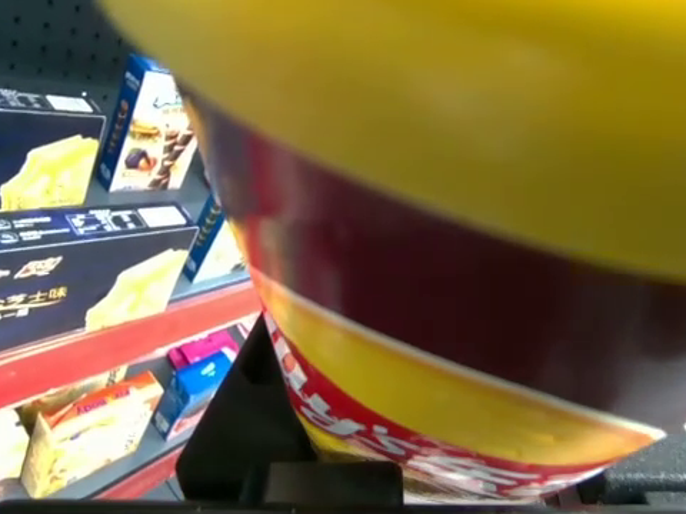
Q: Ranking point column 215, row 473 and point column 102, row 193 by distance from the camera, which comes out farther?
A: point column 102, row 193
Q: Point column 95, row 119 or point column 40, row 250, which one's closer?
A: point column 40, row 250
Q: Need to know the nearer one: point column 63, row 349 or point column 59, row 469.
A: point column 63, row 349
